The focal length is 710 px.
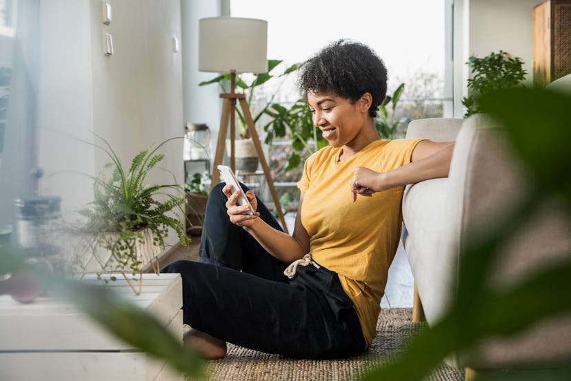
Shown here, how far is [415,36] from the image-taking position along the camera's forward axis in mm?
6215

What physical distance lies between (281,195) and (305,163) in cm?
404

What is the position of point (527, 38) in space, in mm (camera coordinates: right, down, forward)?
(2016, -1268, 5938)

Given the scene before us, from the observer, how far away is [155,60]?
3.97 metres

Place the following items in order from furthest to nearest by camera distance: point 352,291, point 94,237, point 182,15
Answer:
point 182,15
point 352,291
point 94,237

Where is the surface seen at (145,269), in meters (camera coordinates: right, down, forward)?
(-0.68, 0.38, 3.46)

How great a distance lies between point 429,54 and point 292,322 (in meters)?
4.75

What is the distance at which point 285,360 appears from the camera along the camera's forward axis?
201 centimetres

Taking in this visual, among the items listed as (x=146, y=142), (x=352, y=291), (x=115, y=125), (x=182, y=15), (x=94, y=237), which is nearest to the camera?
(x=94, y=237)

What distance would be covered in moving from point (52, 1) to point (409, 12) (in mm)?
4032

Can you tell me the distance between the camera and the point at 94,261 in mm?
1808

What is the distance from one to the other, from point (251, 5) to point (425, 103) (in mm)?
1743

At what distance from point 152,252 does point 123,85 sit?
6.23 feet

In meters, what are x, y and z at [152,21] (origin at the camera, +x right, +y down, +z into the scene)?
(-0.73, -0.93, 3.90)

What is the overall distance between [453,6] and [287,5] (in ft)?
4.75

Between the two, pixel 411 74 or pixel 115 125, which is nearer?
pixel 115 125

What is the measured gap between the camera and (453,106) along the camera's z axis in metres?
6.20

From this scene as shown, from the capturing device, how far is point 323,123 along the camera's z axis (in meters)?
2.01

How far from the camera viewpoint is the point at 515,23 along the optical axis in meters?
5.94

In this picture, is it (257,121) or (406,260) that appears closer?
(406,260)

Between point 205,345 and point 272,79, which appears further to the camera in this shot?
point 272,79

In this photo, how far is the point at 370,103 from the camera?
2.07 metres

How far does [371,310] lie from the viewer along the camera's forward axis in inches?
77.2
